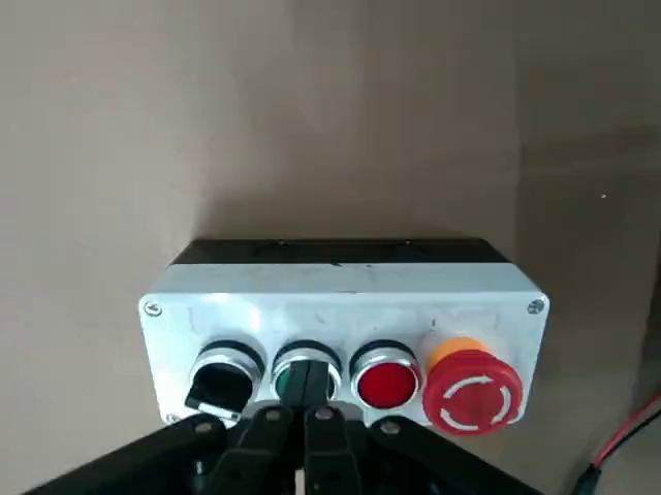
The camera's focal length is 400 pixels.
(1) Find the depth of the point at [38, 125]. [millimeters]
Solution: 196 mm
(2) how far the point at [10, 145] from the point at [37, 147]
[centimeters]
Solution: 1.3 cm
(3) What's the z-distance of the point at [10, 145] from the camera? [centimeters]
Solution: 20.0 cm
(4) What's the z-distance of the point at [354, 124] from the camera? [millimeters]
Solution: 199 mm
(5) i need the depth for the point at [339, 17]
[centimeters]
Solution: 18.1 cm
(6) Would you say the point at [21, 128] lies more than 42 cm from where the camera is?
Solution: No
